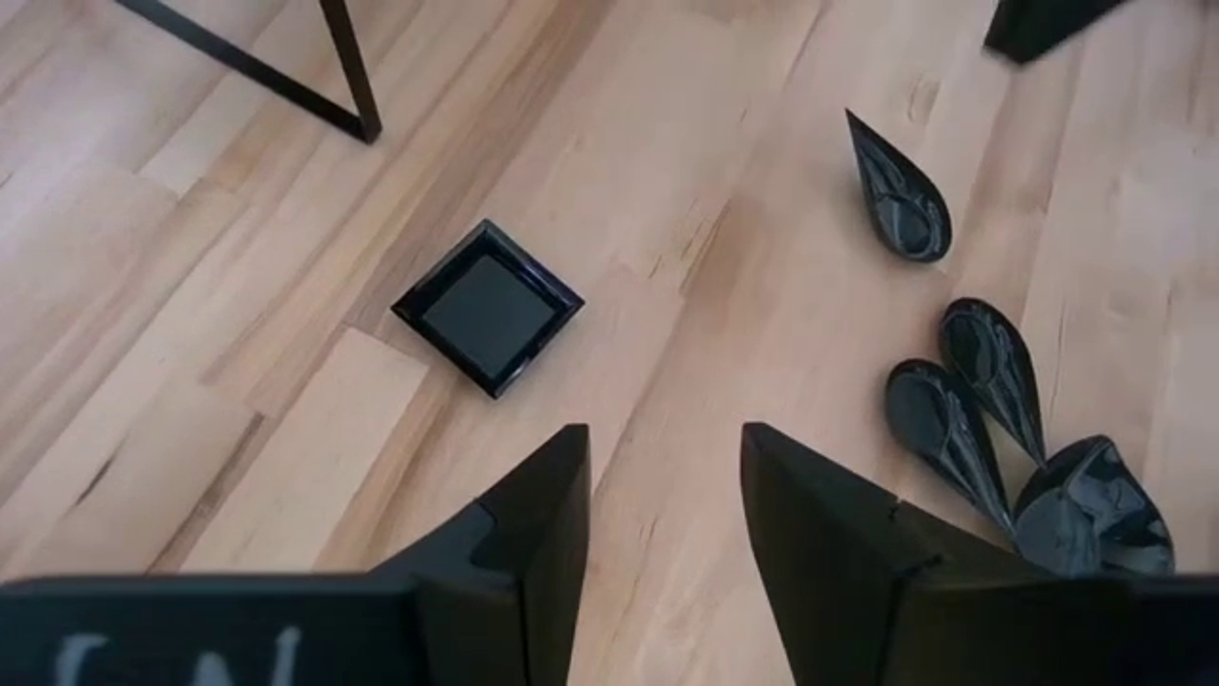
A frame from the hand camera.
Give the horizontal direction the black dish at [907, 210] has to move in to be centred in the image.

Left

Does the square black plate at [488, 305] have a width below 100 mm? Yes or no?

Yes

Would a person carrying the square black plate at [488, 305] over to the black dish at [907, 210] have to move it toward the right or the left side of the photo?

Right

